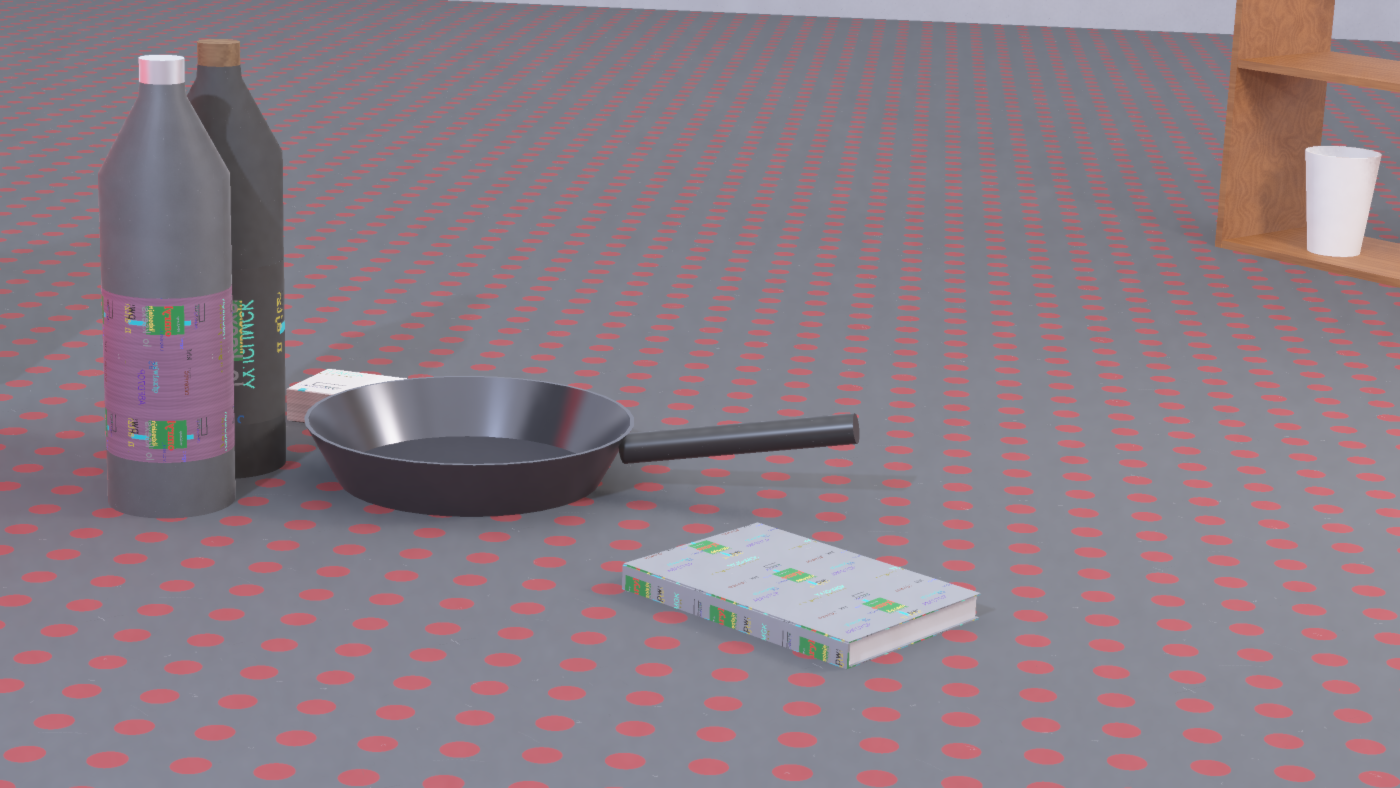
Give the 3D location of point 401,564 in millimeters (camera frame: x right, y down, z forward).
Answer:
(-196, 112, 1629)

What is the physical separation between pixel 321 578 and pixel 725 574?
0.856ft

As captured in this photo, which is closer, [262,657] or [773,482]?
[262,657]

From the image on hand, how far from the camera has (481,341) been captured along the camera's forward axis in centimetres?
221.9

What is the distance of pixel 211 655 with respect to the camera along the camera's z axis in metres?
1.46

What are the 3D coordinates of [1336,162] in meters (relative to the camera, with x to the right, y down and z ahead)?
(0.677, -0.246, 2.636)

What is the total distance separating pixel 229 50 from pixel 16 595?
0.43 metres

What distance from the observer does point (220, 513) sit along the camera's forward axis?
172.0cm

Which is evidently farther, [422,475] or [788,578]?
[422,475]

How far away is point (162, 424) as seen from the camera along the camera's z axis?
5.536 feet

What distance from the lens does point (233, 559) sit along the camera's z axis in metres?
1.63

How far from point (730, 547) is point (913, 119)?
2031 mm

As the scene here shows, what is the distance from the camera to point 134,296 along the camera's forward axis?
1.67 meters

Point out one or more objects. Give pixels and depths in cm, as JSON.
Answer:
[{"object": "pan", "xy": [510, 436], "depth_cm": 190.9}]

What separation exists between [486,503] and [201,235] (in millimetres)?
267

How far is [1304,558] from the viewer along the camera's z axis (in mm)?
1702

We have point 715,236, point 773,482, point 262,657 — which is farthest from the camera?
point 715,236

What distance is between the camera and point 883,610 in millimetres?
1523
